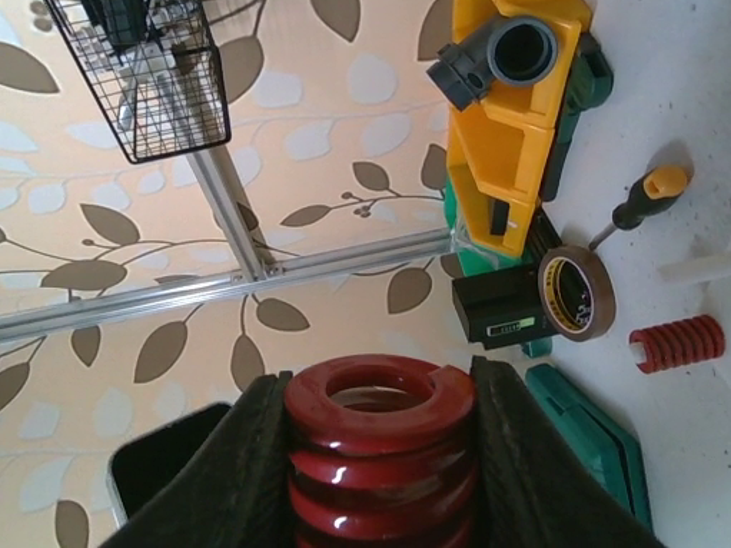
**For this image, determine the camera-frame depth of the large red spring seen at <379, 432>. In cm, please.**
7.6

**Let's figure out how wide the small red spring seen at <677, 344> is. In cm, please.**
2.8

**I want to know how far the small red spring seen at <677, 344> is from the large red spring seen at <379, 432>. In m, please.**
0.354

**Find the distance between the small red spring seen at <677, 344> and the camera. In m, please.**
0.360

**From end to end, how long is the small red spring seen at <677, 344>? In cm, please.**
5.4

